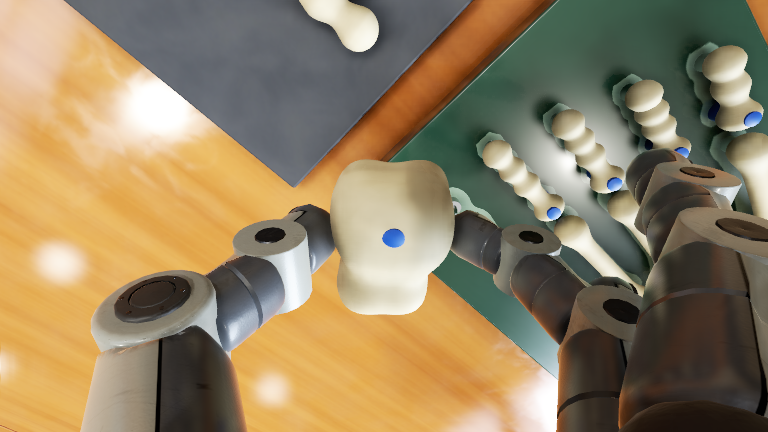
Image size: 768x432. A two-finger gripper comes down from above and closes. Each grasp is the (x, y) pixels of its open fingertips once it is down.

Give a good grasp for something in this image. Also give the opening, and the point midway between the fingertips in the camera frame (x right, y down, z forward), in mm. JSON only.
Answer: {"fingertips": [[493, 193], [541, 153]], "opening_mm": 39, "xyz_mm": [86, -27, 234]}

